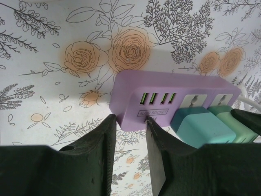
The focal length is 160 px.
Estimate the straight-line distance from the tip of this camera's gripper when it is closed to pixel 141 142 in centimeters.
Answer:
8.9

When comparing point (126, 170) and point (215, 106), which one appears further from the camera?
point (126, 170)

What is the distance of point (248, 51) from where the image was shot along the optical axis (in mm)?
210

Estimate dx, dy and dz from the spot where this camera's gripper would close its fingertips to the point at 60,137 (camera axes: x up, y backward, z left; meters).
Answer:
(-0.021, -0.010, 0.070)

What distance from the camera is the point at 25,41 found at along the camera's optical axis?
10.3 centimetres

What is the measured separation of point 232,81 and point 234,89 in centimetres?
5.8

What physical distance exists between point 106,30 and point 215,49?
132mm

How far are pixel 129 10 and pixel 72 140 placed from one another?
0.136 metres

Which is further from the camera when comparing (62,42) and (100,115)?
(100,115)

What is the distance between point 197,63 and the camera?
0.182m

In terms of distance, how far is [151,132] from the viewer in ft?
0.347

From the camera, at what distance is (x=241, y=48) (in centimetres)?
20.1

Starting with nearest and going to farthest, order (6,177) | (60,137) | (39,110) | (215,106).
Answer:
(6,177), (39,110), (60,137), (215,106)

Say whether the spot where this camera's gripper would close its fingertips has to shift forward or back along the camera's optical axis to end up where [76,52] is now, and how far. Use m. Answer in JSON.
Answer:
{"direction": "back", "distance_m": 0.028}

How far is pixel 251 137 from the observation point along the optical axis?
15.9cm

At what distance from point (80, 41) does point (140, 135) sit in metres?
0.141

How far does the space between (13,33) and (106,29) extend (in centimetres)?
6.0

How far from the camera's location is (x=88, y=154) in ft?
0.215

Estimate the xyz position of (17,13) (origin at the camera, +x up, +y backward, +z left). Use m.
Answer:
(0.050, -0.094, 0.067)

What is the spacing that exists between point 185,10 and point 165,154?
0.129 metres

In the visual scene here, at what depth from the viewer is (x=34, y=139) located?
0.485 ft

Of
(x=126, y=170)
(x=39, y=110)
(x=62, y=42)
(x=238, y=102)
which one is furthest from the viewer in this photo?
(x=238, y=102)

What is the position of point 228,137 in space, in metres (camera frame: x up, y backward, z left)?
(-0.034, -0.140, -0.088)

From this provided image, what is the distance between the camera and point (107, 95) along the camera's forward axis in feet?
0.509

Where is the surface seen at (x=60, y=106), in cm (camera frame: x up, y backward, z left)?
(-0.7, -14.0, 6.1)

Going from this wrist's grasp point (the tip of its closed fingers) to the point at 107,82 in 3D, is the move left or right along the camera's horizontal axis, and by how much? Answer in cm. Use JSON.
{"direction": "left", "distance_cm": 2.1}

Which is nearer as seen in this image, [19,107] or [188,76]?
[19,107]
